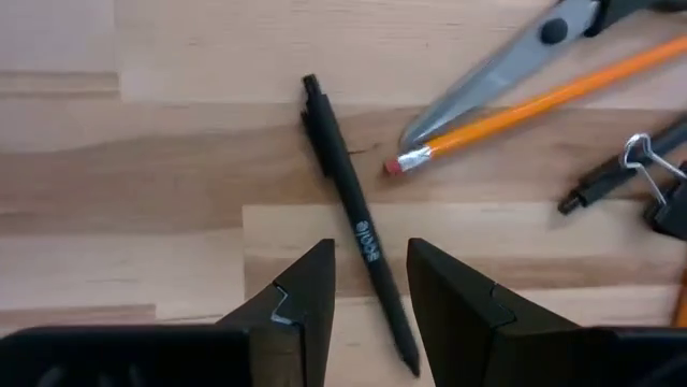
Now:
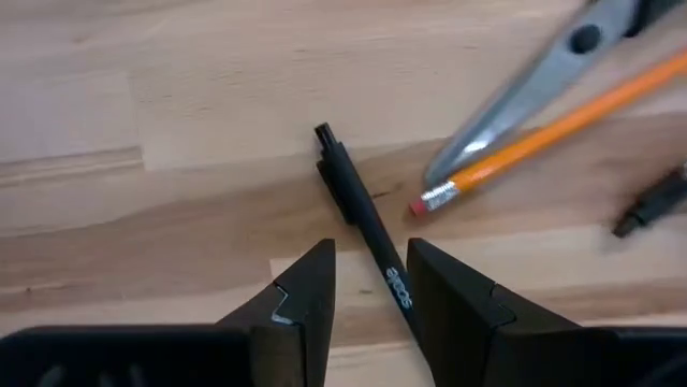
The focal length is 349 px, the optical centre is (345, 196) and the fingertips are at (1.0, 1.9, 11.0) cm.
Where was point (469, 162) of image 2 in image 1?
[442, 132]
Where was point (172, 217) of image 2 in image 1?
[145, 152]
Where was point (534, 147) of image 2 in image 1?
[500, 125]
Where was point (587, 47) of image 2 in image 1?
[555, 39]
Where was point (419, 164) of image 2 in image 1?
[396, 127]
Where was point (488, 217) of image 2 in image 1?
[454, 185]
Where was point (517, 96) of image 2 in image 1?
[489, 76]
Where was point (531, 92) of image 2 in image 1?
[501, 75]
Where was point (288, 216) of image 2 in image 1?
[265, 163]
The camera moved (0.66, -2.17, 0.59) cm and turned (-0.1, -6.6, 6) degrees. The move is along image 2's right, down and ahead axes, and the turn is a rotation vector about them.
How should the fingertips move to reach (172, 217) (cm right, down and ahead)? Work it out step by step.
Same point in image 1: (145, 152)
Lens distortion: small
With the camera's turn undone = (145, 152) rotated by (0.1, 6.6, -6) degrees = (192, 172)
Disparity in y = 172 - 217 = -45 px
Pixels from centre = 172 - 196 = -24 px
Depth = (focal length · move down - pixels from centre · move ahead) / disparity = (349 · (-2.17) - (-24) · 0.59) / (-45) = (-757.33 - (-14.16)) / (-45) = -743.17 / (-45) = 16.5 cm
Right of the camera = (x - centre x) · depth / focal length = (172 - 345) · 16.5 / 349 = -8.2 cm
Down from the camera = (y - centre y) · depth / focal length = (217 - 196) · 16.5 / 349 = 1.0 cm
From the fingertips = (right, down, depth) - fingertips = (-8.2, 1.0, 16.5) - (1.0, 1.9, 11.0) = (-9.2, -0.9, 5.5) cm
Between the fingers? no
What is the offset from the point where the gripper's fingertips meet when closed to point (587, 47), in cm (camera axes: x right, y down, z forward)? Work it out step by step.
Same point in image 1: (555, 39)
Lens distortion: small
With the camera's turn undone = (555, 39) rotated by (0.1, 6.6, -6) degrees = (594, 1)
Disparity in y = 1 - 47 = -46 px
Pixels from centre = 1 - 196 = -195 px
Depth = (focal length · move down - pixels from centre · move ahead) / disparity = (349 · (-2.17) - (-195) · 0.59) / (-46) = (-757.33 - (-115.05)) / (-46) = -642.28 / (-46) = 14.0 cm
Right of the camera ≈ 9.9 cm
Down from the camera ≈ -6.0 cm
From the fingertips = (right, down, depth) - fingertips = (9.9, -6.0, 14.0) - (1.0, 1.9, 11.0) = (8.9, -7.9, 3.0) cm
Between the fingers? no
